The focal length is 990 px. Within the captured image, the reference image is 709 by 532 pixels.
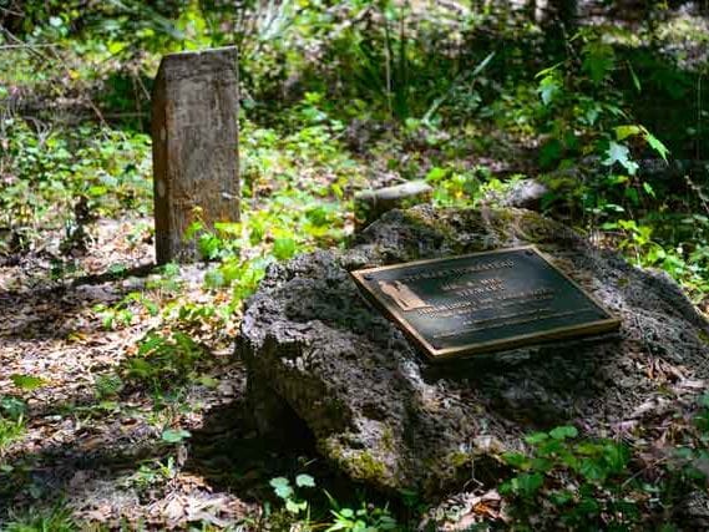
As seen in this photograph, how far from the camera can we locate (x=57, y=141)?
7.09 meters

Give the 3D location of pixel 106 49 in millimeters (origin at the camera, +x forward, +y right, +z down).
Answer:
(9295, -2339, -2046)

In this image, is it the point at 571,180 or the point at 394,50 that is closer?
the point at 571,180

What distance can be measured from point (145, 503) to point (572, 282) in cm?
190

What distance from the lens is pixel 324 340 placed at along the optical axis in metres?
3.66

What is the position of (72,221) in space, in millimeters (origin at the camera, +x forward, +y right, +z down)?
(6358, -1817, -290)

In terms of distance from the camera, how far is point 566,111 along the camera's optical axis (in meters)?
7.25

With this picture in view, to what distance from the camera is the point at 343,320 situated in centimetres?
380

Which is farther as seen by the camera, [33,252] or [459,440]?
[33,252]

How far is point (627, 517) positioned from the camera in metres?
3.15

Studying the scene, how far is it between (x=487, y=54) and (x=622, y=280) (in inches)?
216

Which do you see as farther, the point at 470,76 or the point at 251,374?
the point at 470,76

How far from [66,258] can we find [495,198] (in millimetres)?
2652

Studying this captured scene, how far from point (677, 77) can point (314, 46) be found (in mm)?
3607

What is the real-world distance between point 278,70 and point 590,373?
6.23 metres

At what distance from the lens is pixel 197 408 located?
4.21 meters

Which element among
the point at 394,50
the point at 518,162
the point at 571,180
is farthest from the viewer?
the point at 394,50

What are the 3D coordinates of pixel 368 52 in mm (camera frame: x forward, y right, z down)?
(9047, 126, -1956)

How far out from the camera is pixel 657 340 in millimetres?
3829

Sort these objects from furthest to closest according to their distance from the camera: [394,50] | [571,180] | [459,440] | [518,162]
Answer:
[394,50] → [518,162] → [571,180] → [459,440]

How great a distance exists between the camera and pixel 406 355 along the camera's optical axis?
3647mm

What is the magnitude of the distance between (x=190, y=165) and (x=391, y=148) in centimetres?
248

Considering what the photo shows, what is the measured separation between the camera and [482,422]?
11.3ft
